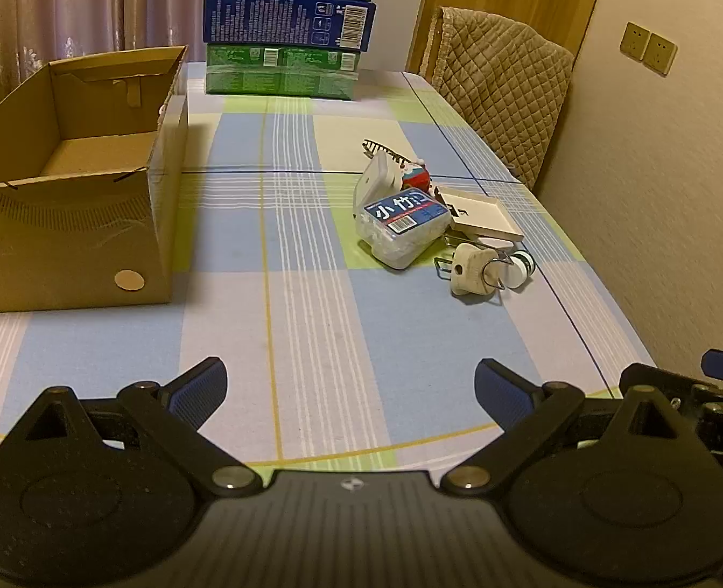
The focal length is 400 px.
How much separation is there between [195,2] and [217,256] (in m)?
1.484

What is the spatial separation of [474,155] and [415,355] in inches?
16.34

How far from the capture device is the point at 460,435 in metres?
0.279

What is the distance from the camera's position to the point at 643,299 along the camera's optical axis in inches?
32.04

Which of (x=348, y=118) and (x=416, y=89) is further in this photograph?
(x=416, y=89)

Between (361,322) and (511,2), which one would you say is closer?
(361,322)

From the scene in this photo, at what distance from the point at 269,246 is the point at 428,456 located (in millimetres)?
242

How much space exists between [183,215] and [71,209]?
177 millimetres

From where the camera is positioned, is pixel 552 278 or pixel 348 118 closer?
pixel 552 278

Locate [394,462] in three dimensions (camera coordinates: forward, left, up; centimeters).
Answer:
(25.8, -2.3, -11.6)

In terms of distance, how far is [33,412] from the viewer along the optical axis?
0.219 ft

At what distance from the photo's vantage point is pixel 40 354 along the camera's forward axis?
0.245 meters

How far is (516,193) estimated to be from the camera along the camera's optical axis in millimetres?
547

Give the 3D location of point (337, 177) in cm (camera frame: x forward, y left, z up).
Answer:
(48.6, 2.9, 14.4)

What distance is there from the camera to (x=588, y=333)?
1.225 ft

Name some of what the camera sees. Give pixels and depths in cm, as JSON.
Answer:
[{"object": "checked tablecloth", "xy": [308, 332], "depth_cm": 32.1}, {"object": "blue label", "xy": [402, 229], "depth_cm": 36.1}]

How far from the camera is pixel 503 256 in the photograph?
414 mm

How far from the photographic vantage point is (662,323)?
758 mm
